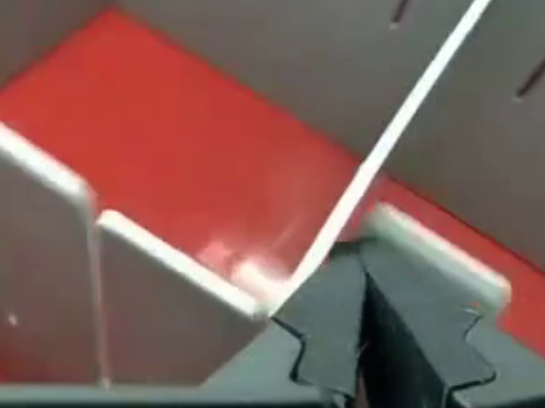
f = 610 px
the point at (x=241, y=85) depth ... 0.337m
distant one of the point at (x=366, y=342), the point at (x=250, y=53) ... the point at (x=250, y=53)
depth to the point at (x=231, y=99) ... 0.332m
